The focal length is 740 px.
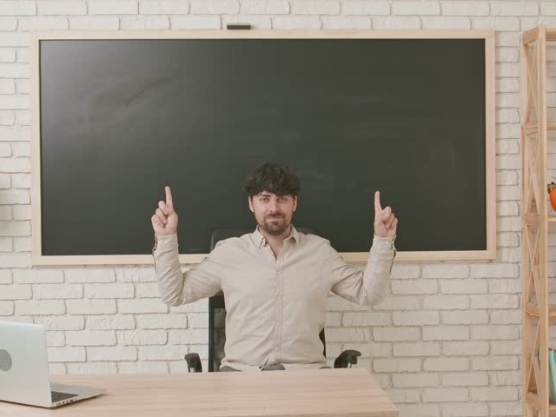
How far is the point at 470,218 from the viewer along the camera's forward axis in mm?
3523

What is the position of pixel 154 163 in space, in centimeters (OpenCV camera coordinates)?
(-58, -21, 345)

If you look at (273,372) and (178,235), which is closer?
(273,372)

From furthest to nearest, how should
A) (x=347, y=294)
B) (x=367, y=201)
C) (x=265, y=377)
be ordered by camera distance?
(x=367, y=201), (x=347, y=294), (x=265, y=377)

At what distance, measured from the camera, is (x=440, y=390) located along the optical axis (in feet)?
11.7

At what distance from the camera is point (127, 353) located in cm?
350

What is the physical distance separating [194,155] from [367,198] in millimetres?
841

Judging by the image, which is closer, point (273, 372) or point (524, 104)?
point (273, 372)

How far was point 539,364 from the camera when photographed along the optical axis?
3328mm

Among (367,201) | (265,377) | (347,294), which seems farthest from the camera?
(367,201)

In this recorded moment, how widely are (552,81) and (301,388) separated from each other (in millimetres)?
2199

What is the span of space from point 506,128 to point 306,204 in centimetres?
103

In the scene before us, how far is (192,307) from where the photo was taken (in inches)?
138

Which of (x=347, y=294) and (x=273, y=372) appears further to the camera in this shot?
(x=347, y=294)

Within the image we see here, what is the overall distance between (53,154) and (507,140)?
2150 millimetres

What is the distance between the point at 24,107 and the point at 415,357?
220 cm

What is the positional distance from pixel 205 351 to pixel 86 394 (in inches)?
56.9

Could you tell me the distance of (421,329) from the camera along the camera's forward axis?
356cm

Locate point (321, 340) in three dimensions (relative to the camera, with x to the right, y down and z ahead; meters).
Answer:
(0.18, 0.55, 3.08)

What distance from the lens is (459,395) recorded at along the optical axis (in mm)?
3580

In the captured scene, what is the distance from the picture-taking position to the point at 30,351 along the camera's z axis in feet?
6.42

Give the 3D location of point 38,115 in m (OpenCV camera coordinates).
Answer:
(-1.11, -0.43, 3.41)

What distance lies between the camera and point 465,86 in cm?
350
